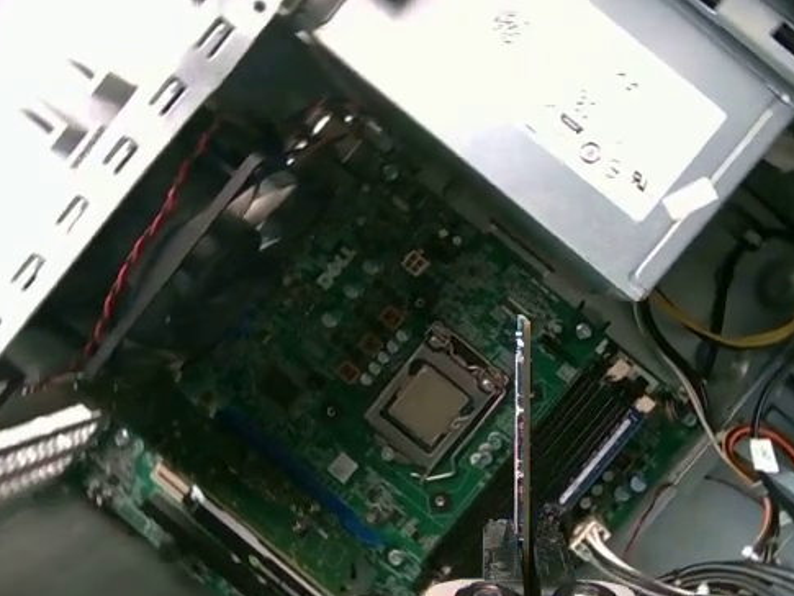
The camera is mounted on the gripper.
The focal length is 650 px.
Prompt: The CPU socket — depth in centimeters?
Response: 33.9 cm

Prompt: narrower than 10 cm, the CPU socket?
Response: Yes

